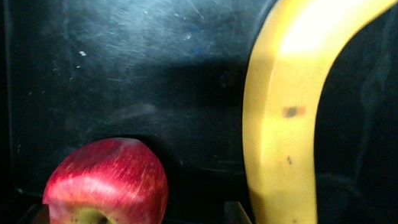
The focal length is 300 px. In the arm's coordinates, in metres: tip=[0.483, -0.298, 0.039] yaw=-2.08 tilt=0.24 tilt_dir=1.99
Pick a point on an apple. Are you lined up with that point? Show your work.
Apple: at (105, 205)
Going straight down, the gripper lands at: (138, 209)
Error right in the image ~ -0.013 m
Error up in the image ~ 0.013 m
Image right, in the arm's axes = (cos(yaw), sin(yaw)) = (cos(-2.08), sin(-2.08)) = (-0.487, -0.873)
Image up, in the arm's axes = (-sin(yaw), cos(yaw)) = (0.873, -0.487)
Move = error right * image right + error up * image up = -0.013 * (-0.487, -0.873) + 0.013 * (0.873, -0.487) = (0.018, 0.005) m
Goal = tip + move = (0.483, -0.298) + (0.018, 0.005) = (0.501, -0.293) m
Distance to move = sqrt(0.018**2 + 0.005**2) = 0.019 m
Lined up (within 0.02 m)? 0.019 < 0.02, so yes
